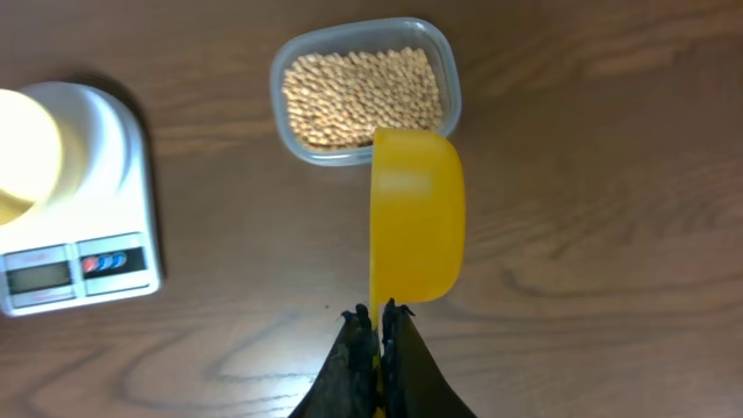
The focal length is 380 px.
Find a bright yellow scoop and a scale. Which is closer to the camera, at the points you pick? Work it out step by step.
Bright yellow scoop: pixel (416, 228), depth ≈ 10.4 cm
Scale: pixel (78, 249), depth ≈ 36.7 cm
Depths: 10.4 < 36.7
Closer: bright yellow scoop
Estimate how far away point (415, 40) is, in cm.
34.2
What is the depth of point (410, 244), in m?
0.104
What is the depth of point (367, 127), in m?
0.341
